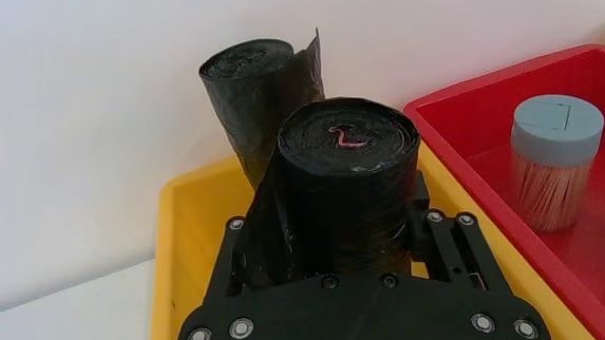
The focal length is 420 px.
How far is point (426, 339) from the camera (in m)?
0.100
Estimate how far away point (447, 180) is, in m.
0.255
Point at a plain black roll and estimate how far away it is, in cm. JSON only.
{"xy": [253, 93], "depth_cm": 19.8}
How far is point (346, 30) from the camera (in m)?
0.289
